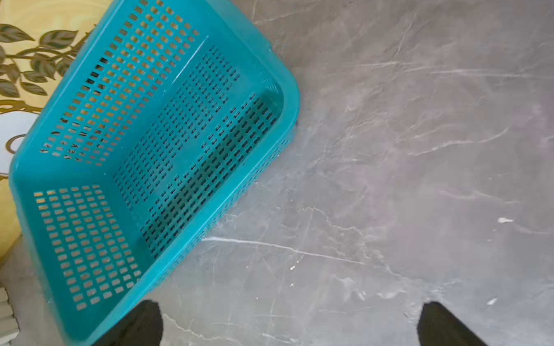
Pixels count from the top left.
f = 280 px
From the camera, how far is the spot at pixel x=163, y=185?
40.1 cm
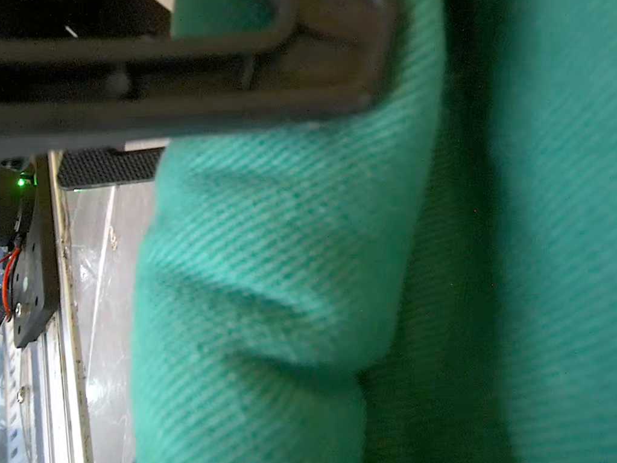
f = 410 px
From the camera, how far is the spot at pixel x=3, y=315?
29.5 cm
